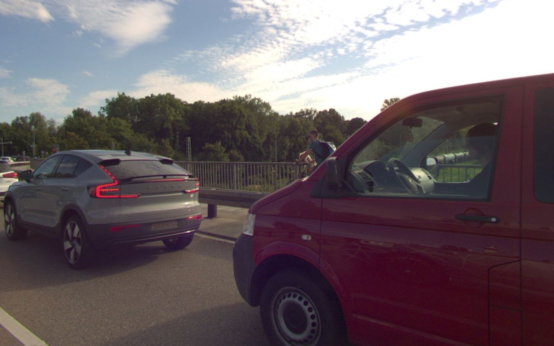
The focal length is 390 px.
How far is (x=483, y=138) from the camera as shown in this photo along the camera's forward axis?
2578mm

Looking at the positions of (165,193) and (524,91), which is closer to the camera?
(524,91)

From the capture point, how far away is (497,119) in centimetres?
246

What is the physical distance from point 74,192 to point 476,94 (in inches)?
183

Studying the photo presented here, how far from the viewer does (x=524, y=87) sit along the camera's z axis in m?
2.17

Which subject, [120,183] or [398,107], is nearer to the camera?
[398,107]

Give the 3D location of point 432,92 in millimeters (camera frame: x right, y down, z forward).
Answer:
(914, -468, 2410)

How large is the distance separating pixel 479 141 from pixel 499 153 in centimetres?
13

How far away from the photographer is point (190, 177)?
5590 mm

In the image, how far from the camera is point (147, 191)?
501 centimetres

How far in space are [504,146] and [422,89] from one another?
59 cm

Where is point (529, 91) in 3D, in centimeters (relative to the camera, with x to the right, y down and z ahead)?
(132, -42, 219)

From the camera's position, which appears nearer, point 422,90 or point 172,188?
point 422,90

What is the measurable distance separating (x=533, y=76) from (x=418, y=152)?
5.72ft

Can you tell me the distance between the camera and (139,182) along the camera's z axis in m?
4.90

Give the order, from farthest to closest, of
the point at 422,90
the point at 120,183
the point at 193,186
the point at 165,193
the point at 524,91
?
the point at 193,186 → the point at 165,193 → the point at 120,183 → the point at 422,90 → the point at 524,91

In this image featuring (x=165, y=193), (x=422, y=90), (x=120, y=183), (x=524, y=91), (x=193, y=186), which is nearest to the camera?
(x=524, y=91)

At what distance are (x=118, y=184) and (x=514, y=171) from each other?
13.6 ft

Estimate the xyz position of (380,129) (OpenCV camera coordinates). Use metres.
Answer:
(0.63, -0.27, 2.50)

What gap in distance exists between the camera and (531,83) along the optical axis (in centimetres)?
216

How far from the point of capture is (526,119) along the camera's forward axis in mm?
2152

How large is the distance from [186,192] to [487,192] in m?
4.09

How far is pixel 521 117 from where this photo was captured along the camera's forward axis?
213 centimetres
